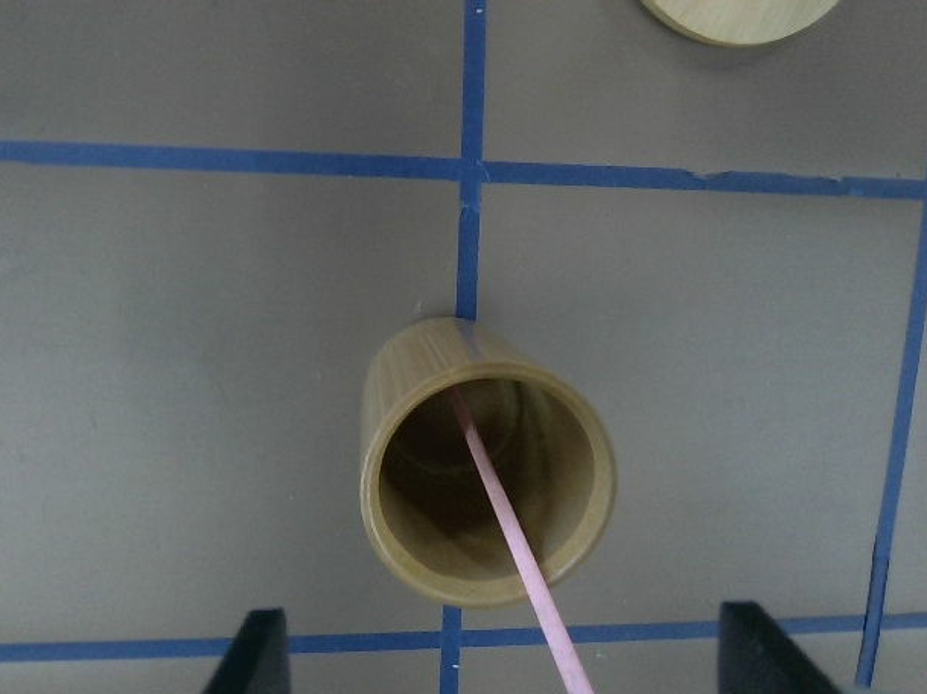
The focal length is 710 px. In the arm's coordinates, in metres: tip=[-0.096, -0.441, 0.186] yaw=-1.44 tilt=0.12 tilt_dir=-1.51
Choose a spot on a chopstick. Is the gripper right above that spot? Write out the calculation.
Chopstick: pixel (521, 553)
Where the gripper would land: (428, 442)
Error right in the image ≈ 0.020 m
Error up in the image ≈ -0.014 m
Image right, in the arm's axes = (cos(yaw), sin(yaw)) = (cos(-1.44), sin(-1.44)) = (0.130, -0.991)
Image up, in the arm's axes = (-sin(yaw), cos(yaw)) = (0.991, 0.130)
Move = error right * image right + error up * image up = 0.020 * (0.130, -0.991) + (-0.014) * (0.991, 0.130) = (-0.011, -0.022) m
Target = tip + move = (-0.096, -0.441) + (-0.011, -0.022) = (-0.107, -0.463) m
Length of the move = sqrt((-0.011)^2 + (-0.022)^2) = 0.025 m
Lined up (within 0.02 m)? 0.025 >= 0.02, so no
